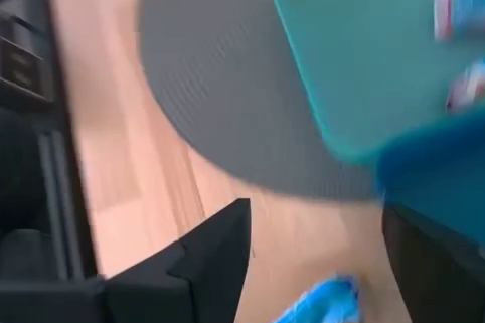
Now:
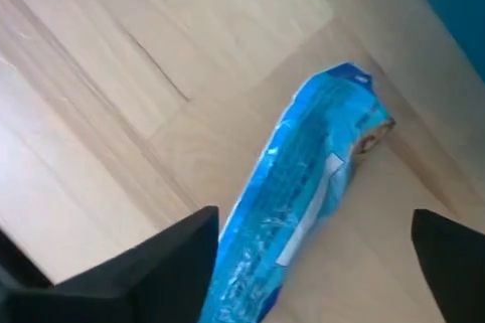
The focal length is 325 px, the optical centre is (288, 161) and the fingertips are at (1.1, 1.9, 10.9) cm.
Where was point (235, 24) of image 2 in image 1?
[296, 226]
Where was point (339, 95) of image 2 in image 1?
[338, 296]
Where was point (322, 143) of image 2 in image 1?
[321, 318]
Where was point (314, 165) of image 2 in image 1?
out of view
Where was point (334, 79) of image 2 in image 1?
[338, 286]
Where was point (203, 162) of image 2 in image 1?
[251, 301]
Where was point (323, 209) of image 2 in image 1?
out of view
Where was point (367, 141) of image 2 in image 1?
out of view
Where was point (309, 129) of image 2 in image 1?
[316, 310]
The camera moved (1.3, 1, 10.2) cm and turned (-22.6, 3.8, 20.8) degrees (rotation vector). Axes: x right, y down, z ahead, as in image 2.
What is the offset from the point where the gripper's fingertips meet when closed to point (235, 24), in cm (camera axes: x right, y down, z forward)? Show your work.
Match in image 1: (296, 226)
Lens distortion: small
Without the rotation = (296, 226) rotated by (22.6, -3.8, -20.8) degrees = (274, 96)
Disparity in y = 96 - 24 = 72 px
Pixels from centre = 96 - 161 = -65 px
Depth = (focal length * move down - pixels from centre * move ahead) / disparity = (325 * 1 - (-65) * 10.2) / 72 = (325 - (-663)) / 72 = 988 / 72 = 13.7 cm
Right of the camera = (x - centre x) * depth / focal length = (235 - 288) * 13.7 / 325 = -2.2 cm
Down from the camera = (y - centre y) * depth / focal length = (24 - 161) * 13.7 / 325 = -5.8 cm
From the fingertips = (right, down, depth) - fingertips = (-2.2, -5.8, 13.7) - (1.1, 1.9, 10.9) = (-3.3, -7.7, 2.8) cm
If I closed now, would that point be between the fingertips? no
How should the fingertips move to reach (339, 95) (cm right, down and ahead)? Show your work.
Match in image 1: (338, 296)
Lens distortion: small
Without the rotation = (338, 296) rotated by (22.6, -3.8, -20.8) degrees = (333, 142)
Disparity in y = 142 - 95 = 47 px
Pixels from centre = 142 - 161 = -19 px
Depth = (focal length * move down - pixels from centre * move ahead) / disparity = (325 * 1 - (-19) * 10.2) / 47 = (325 - (-193.8)) / 47 = 518.8 / 47 = 11.0 cm
Right of the camera = (x - centre x) * depth / focal length = (339 - 288) * 11.0 / 325 = 1.7 cm
Down from the camera = (y - centre y) * depth / focal length = (95 - 161) * 11.0 / 325 = -2.2 cm
From the fingertips = (right, down, depth) - fingertips = (1.7, -2.2, 11.0) - (1.1, 1.9, 10.9) = (0.6, -4.1, 0.1) cm
If I closed now, would that point be between the fingertips? no
